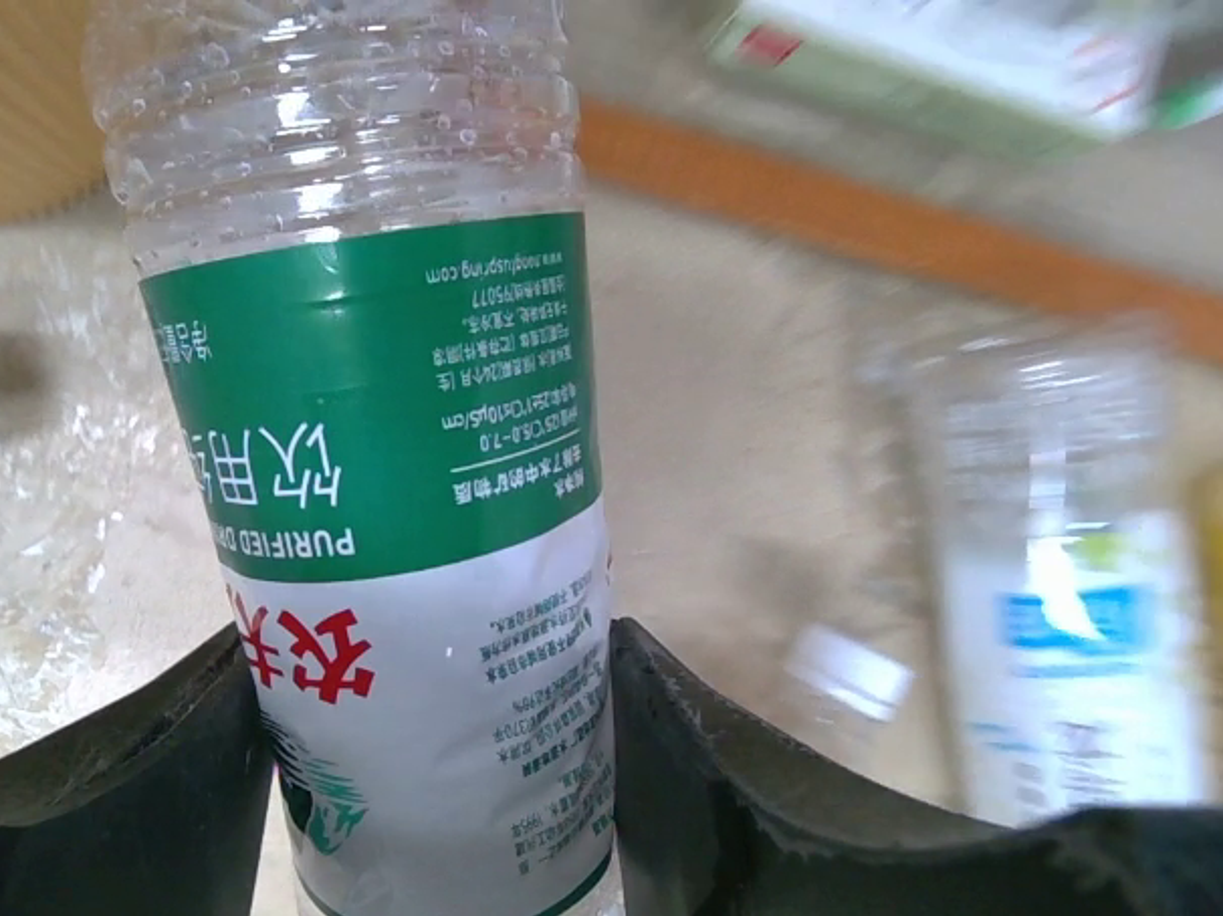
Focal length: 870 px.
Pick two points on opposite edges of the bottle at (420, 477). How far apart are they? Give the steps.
True span ≈ 4.9 cm
Endpoints: (203, 492), (598, 465)
Apparent span = √((598 - 203)² + (492 - 465)²) = 396 px
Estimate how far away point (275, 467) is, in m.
0.10
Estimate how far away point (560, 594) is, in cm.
10.9
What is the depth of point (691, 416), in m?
0.27
